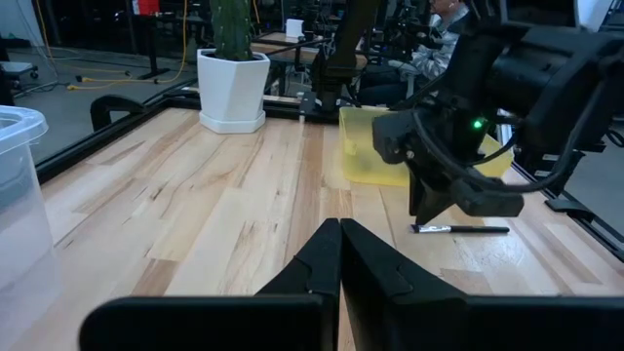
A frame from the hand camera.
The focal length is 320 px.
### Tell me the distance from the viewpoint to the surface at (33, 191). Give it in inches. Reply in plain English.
In this image, the depth of the surface at (33, 191) is roughly 8.8 inches.

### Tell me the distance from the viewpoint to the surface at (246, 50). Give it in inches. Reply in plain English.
In this image, the depth of the surface at (246, 50) is roughly 23.0 inches.

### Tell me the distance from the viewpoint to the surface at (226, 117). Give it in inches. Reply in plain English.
In this image, the depth of the surface at (226, 117) is roughly 23.6 inches.

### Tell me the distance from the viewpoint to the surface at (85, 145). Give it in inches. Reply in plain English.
In this image, the depth of the surface at (85, 145) is roughly 19.0 inches.

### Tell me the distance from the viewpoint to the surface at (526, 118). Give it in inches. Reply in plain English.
In this image, the depth of the surface at (526, 118) is roughly 8.6 inches.

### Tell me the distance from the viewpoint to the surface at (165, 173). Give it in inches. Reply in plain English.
In this image, the depth of the surface at (165, 173) is roughly 18.2 inches.

